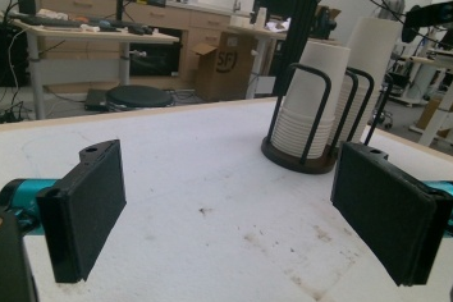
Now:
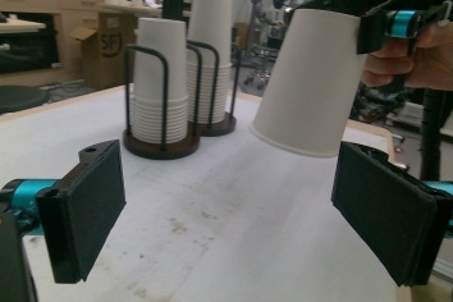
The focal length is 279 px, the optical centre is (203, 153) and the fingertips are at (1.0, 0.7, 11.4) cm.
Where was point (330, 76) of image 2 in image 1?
out of view
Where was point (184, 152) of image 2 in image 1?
[320, 170]
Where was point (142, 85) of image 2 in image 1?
[295, 100]
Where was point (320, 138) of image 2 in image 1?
out of view
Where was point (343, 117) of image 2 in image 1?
out of view
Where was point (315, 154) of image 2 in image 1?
out of view
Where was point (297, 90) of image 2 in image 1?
out of view
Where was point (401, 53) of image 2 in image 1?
out of view
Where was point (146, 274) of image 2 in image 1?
[299, 266]
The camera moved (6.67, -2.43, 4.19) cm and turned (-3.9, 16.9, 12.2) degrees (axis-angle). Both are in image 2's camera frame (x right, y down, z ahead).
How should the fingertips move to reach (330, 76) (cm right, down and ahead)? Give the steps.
Same point in image 1: out of view, so can't triangulate
Estimated depth ~ 17.9 cm
Right of the camera = (x - centre x) * depth / focal length = (330 - 203) * 17.9 / 279 = 8.1 cm
Down from the camera = (y - centre y) * depth / focal length = (76 - 153) * 17.9 / 279 = -4.9 cm
Offset = (right, down, depth) - fingertips = (8.1, -4.9, 17.9) - (1.0, 0.7, 11.4) = (7.1, -5.6, 6.5) cm
Is that point where the fingertips would close? no
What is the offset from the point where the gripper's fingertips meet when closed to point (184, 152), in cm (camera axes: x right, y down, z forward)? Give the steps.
Same point in image 1: (320, 170)
Lens distortion: small
With the camera's turn undone = (320, 170) rotated by (3.9, -16.9, -12.2) degrees = (231, 136)
Disparity in x = 231 - 184 = 47 px
Pixels from centre = 231 - 203 = 28 px
Depth = (focal length * move right - pixels from centre * move ahead) / disparity = (279 * 6.67 - 28 * 4.19) / 47 = (1860.93 - 117.32) / 47 = 1743.61 / 47 = 37.1 cm
Right of the camera = (x - centre x) * depth / focal length = (184 - 203) * 37.1 / 279 = -2.5 cm
Down from the camera = (y - centre y) * depth / focal length = (152 - 153) * 37.1 / 279 = -0.1 cm
Offset = (right, down, depth) - fingertips = (-2.5, -0.1, 37.1) - (1.0, 0.7, 11.4) = (-3.5, -0.8, 25.7) cm
Is that point where the fingertips would close? no
